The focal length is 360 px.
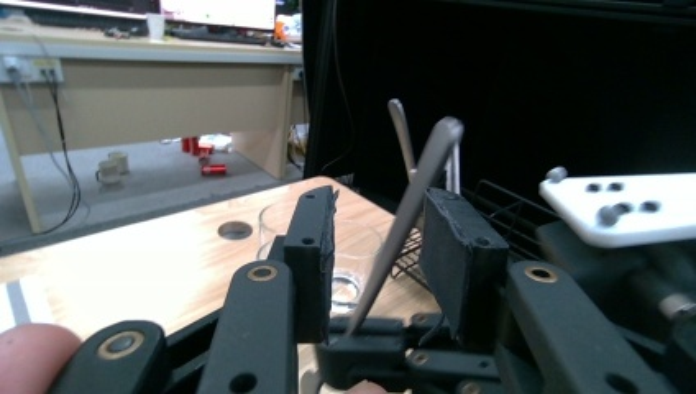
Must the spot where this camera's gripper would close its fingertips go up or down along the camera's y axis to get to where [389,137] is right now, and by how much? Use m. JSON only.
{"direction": "up", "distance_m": 0.264}

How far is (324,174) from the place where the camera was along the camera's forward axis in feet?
5.802

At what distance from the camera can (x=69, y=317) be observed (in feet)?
1.151

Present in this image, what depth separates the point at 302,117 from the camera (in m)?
2.102

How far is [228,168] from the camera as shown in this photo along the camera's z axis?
7.277ft

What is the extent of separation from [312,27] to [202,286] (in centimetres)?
137.0

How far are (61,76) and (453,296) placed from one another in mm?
1622

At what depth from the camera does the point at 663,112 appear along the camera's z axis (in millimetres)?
836

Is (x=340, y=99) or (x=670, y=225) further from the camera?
(x=340, y=99)

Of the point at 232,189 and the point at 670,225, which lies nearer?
the point at 670,225

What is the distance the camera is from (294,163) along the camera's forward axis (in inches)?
93.39

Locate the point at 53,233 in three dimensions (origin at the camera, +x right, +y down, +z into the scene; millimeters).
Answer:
(-1190, 151, 1430)

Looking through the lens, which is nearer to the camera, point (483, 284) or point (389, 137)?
point (483, 284)

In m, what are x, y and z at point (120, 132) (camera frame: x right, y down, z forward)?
(-0.940, -0.268, 1.468)

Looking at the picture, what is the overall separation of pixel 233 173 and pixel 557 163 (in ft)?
5.664

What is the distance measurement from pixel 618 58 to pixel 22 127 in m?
1.852

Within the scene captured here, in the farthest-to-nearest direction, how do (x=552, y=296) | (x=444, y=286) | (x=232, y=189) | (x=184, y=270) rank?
(x=232, y=189) > (x=184, y=270) > (x=444, y=286) > (x=552, y=296)

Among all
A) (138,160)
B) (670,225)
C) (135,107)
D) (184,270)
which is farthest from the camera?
(138,160)

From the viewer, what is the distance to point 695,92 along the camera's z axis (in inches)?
31.27

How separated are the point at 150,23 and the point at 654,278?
6.144 feet

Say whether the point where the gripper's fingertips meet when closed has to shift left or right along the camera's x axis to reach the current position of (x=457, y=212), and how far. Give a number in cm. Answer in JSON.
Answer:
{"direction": "right", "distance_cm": 1.8}

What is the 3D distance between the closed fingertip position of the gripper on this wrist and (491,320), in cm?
4.6

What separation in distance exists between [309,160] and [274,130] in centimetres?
46.1

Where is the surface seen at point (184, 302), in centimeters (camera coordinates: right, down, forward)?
(-17.8, 11.6, 38.9)

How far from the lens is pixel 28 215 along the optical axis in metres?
1.389

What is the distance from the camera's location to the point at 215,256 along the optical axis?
464mm

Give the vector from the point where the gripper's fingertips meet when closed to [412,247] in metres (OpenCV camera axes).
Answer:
(0.080, 0.062, 0.377)
